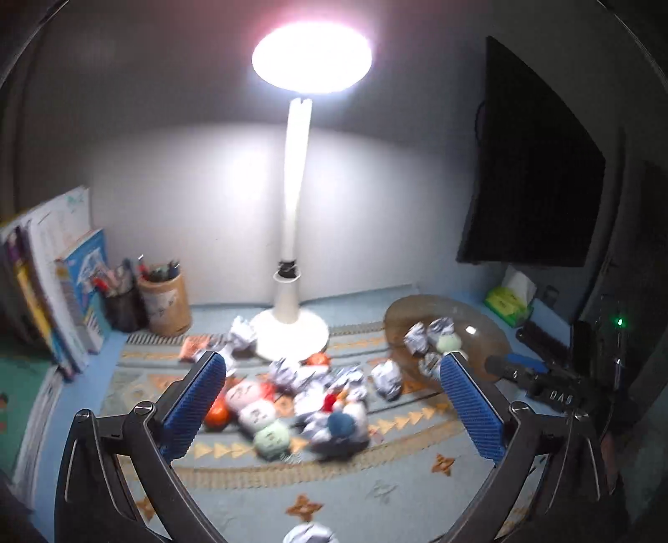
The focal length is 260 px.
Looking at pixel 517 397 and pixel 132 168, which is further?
pixel 517 397

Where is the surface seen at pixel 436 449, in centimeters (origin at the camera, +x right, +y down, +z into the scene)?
(15.6, 25.1, 29.3)

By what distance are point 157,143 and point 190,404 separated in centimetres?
47.7

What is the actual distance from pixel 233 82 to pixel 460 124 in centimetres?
49.6

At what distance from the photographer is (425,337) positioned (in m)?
0.48

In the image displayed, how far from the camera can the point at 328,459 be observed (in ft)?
0.92

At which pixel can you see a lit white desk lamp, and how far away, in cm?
(292, 322), 50.2 cm

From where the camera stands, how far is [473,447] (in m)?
0.29

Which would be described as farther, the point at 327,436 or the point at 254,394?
the point at 254,394

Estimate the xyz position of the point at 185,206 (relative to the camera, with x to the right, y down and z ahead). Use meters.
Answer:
(-0.275, -0.137, 0.414)

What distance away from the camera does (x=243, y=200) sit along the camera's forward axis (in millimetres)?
444

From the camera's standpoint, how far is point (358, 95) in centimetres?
39.5

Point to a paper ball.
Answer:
(309, 535)

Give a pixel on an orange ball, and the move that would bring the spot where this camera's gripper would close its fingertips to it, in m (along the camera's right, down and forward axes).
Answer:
(217,414), offset (-0.154, 0.149, 0.159)

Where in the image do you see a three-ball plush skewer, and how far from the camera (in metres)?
(261, 414), 0.292 metres

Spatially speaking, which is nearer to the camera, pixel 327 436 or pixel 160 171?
pixel 327 436

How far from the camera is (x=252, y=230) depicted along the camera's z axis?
0.48 m

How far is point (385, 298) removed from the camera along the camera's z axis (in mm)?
626

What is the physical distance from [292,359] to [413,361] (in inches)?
9.23

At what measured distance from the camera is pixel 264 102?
1.199 ft

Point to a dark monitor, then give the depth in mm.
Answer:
(535, 167), 420 mm

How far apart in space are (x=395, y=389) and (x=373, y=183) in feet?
1.28
